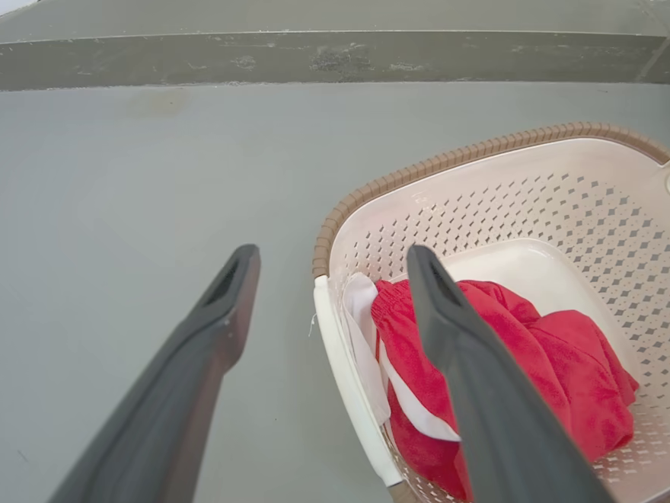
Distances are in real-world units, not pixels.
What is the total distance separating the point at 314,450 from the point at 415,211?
21.5cm

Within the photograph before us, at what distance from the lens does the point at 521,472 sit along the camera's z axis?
5.8cm

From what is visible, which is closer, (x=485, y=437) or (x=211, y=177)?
(x=485, y=437)

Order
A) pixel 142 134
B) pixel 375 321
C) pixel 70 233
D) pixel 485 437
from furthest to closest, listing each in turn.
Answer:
pixel 142 134, pixel 70 233, pixel 375 321, pixel 485 437

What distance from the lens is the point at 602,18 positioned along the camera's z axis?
0.477m

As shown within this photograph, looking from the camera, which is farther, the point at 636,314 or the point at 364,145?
the point at 364,145

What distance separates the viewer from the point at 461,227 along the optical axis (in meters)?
0.346

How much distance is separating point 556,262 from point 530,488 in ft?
1.241

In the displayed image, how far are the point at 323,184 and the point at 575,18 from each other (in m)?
0.403

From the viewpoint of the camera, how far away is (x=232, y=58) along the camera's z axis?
1.611 ft

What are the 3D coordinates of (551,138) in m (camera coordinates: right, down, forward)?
(0.169, -0.089, 0.290)

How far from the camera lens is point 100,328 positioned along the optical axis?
0.364 m

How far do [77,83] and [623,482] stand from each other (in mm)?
733

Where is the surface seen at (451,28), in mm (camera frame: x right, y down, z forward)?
(149, -285, 464)

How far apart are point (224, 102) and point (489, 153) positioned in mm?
379

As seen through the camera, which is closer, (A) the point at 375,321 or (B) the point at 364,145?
(A) the point at 375,321

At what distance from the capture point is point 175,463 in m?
0.059

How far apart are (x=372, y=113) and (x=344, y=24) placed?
0.390 feet

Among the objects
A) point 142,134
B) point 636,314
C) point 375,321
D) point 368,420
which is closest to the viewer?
point 368,420

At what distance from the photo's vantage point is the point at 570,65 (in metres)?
0.497

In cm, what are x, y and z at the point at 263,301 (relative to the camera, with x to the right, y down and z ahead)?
(-7.2, 5.0, 37.5)

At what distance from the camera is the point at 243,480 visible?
0.305m

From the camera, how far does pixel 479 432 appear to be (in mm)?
69
